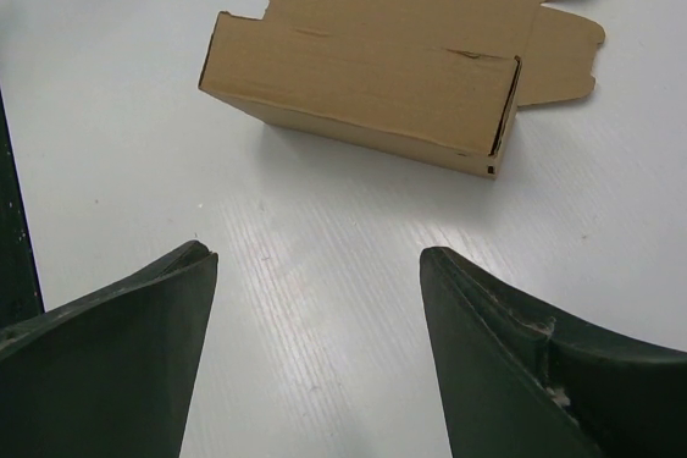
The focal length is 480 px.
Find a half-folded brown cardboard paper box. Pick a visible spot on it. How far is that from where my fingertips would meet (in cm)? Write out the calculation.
Where the fingertips would meet: at (315, 254), depth ≈ 14.9 cm
Half-folded brown cardboard paper box: at (364, 88), depth ≈ 25.9 cm
Ahead = object depth - fingertip depth = 25.9 - 14.9 = 11.0 cm
Right of the fingertips ≈ 2.4 cm
Down from the fingertips ≈ -7.6 cm
Straight-line distance = sqrt(ahead^2 + right^2 + down^2) = sqrt(11.0^2 + 2.4^2 + (-7.6)^2) = 13.6 cm
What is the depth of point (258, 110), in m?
0.32
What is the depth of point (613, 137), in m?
0.31
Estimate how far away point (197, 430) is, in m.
0.32
